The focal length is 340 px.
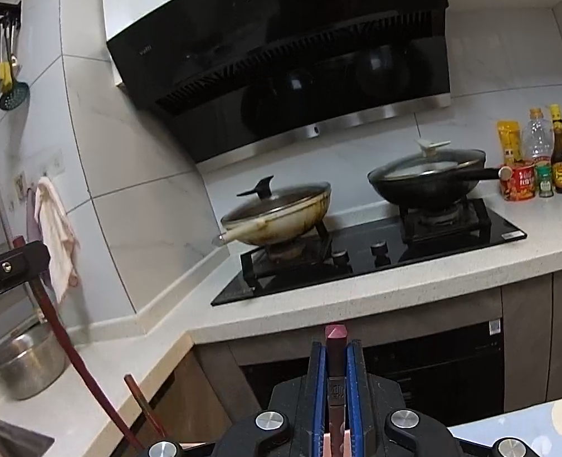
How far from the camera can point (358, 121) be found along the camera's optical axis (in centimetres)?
105.0

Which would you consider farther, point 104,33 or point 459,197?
point 104,33

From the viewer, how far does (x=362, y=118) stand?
3.421 ft

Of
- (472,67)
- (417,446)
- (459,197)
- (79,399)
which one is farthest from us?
(472,67)

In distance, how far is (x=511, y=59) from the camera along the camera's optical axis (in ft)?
2.95

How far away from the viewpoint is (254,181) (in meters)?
1.24

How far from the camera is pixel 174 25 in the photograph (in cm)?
77.5

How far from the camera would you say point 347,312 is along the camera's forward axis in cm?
63.3

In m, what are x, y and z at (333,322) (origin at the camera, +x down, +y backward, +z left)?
(0.183, -0.652, -0.100)

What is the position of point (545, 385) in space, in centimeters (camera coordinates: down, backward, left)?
(36.2, -57.3, -61.5)

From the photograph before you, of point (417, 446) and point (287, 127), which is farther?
point (287, 127)

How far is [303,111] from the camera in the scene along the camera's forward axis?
1046 millimetres

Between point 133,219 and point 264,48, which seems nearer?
point 264,48

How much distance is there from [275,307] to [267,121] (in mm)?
633

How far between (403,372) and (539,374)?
33.8 cm

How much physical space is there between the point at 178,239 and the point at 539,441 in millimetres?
1024

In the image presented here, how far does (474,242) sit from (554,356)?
336mm

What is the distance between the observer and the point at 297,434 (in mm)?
67

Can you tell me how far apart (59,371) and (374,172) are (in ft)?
3.27

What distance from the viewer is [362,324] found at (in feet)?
2.11

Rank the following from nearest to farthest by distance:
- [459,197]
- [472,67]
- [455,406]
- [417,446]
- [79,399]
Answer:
[417,446] → [79,399] → [455,406] → [459,197] → [472,67]

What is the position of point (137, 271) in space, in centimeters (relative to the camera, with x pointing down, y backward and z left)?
(10.0, -84.0, 37.7)

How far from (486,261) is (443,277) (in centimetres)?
10.1
